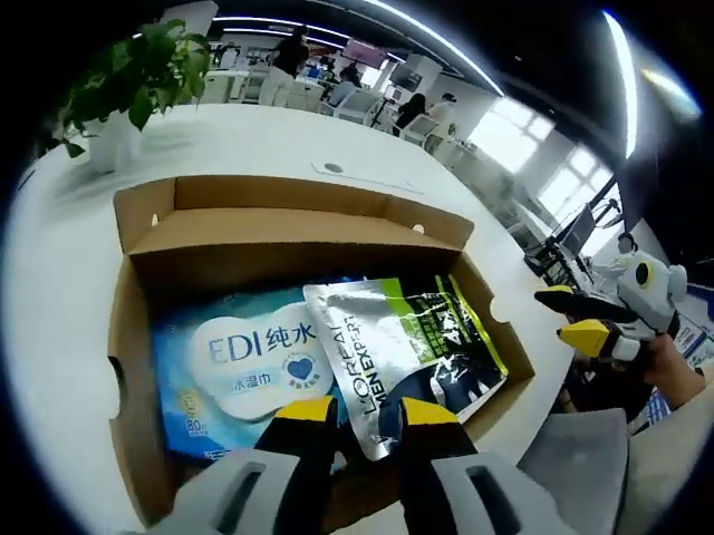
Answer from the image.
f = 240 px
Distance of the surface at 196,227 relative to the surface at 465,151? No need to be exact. 4773 millimeters
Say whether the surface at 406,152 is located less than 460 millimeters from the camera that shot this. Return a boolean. false
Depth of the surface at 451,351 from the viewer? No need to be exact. 171 millimeters
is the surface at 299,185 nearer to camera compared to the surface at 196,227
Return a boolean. false
